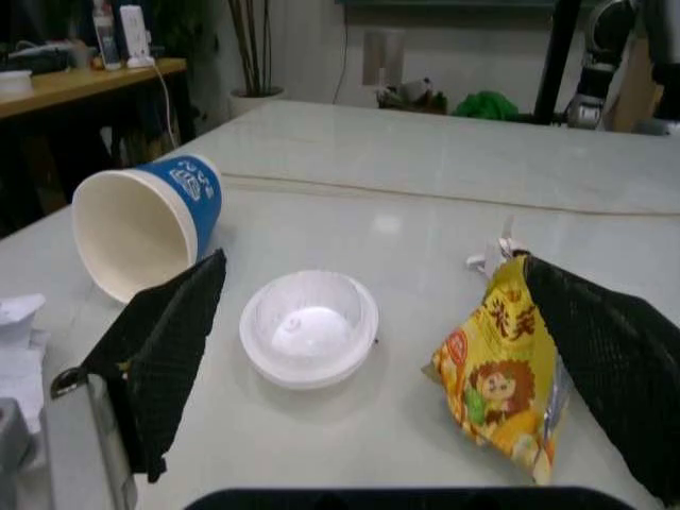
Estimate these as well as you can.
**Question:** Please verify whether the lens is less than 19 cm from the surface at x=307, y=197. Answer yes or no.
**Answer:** no

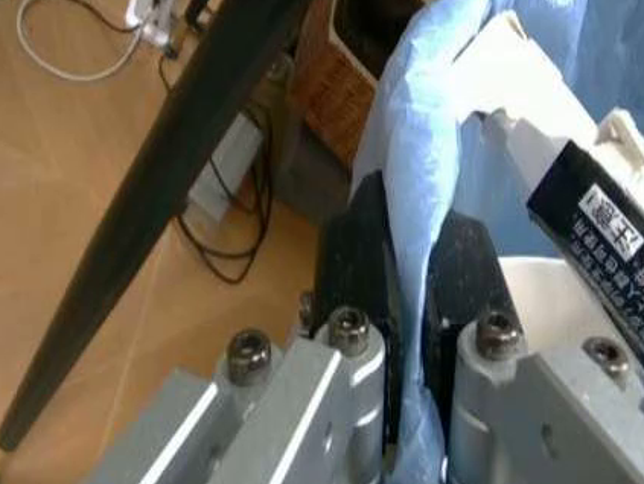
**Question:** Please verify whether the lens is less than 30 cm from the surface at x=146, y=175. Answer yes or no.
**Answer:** no

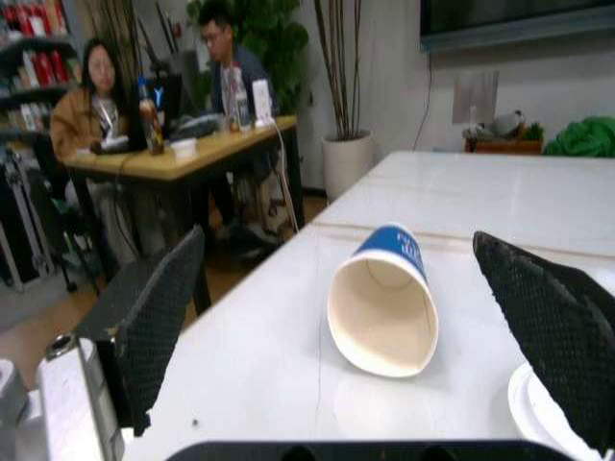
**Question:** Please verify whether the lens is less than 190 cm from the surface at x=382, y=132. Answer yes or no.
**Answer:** no

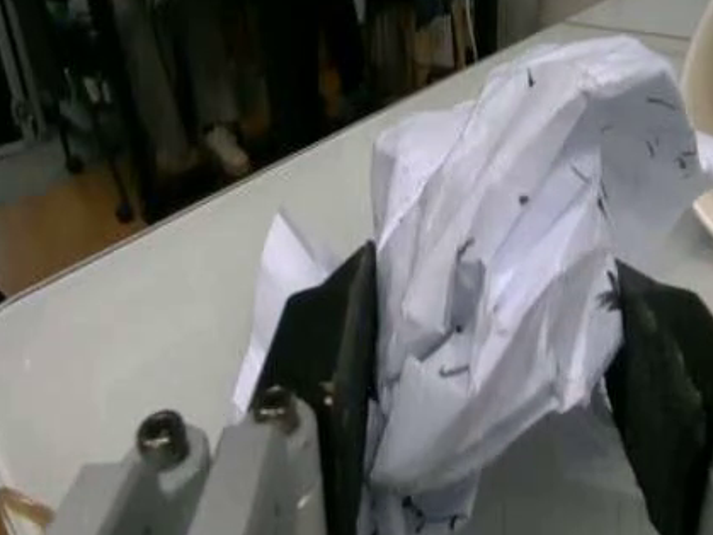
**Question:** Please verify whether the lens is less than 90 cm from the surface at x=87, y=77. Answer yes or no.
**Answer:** no

